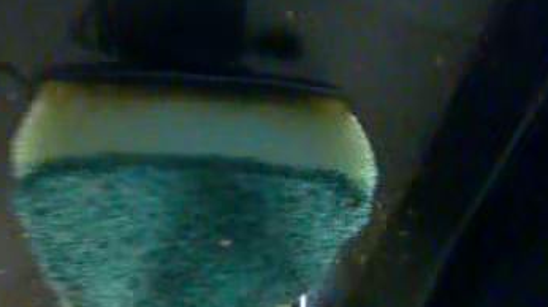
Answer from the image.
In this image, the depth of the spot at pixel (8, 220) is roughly 4.1 inches.
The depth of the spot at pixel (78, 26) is 3.5 inches.
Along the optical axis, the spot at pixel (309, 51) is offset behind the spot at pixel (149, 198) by 1.1 inches.
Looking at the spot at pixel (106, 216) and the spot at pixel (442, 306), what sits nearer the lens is the spot at pixel (106, 216).
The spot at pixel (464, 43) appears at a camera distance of 4.0 inches.
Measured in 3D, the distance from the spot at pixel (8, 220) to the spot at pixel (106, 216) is 1.8 inches.
